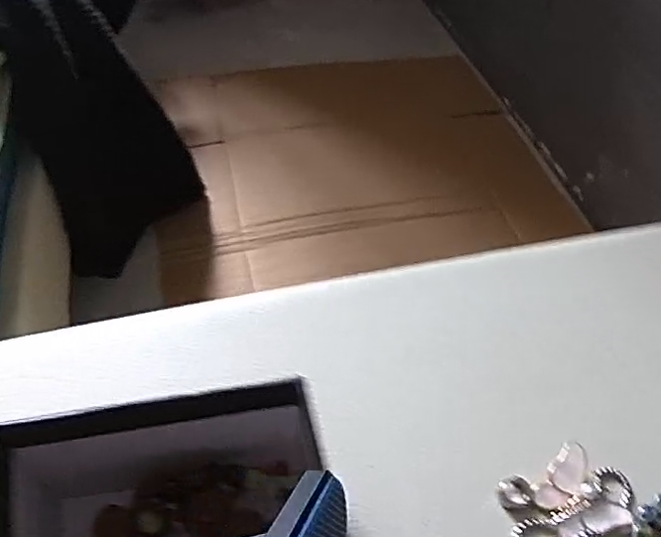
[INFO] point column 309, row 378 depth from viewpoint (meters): 0.246
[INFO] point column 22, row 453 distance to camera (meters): 0.171
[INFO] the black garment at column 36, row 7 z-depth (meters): 0.510
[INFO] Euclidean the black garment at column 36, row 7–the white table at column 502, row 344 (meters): 0.536
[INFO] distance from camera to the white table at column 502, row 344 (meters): 0.258
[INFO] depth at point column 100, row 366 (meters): 0.245
